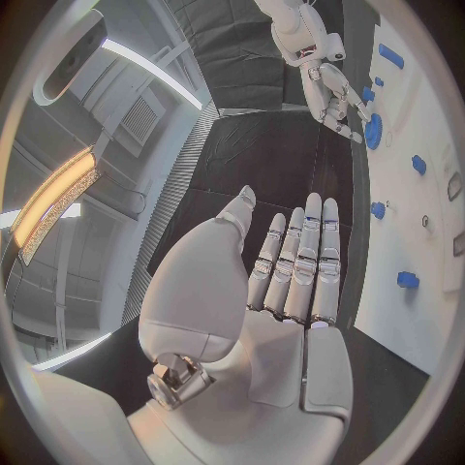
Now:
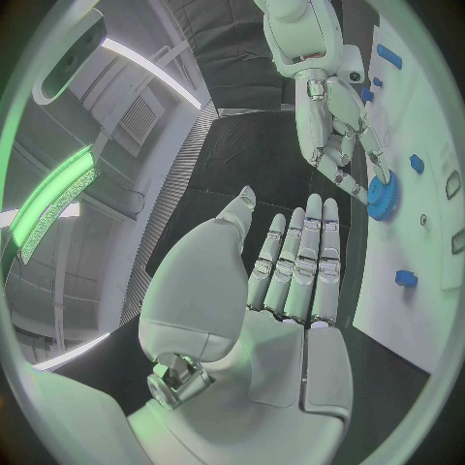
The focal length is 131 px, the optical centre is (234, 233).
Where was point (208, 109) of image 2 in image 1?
[209, 109]
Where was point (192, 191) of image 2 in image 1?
[193, 191]
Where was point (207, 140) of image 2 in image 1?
[208, 141]
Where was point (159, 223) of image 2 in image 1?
[160, 223]
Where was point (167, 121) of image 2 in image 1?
[168, 121]
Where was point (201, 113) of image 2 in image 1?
[202, 113]
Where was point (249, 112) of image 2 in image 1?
[250, 112]
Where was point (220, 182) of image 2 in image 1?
[221, 182]
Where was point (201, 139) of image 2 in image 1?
[202, 140]
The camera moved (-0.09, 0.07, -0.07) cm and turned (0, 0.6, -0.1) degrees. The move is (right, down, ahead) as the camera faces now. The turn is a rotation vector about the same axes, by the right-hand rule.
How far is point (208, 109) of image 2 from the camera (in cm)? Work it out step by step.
Match in image 1: (209, 109)
Lens distortion: too large to triangulate
Depth: about 154.7 cm
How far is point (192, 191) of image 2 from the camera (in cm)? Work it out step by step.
Match in image 1: (193, 191)
Lens distortion: too large to triangulate
Depth: about 113.0 cm
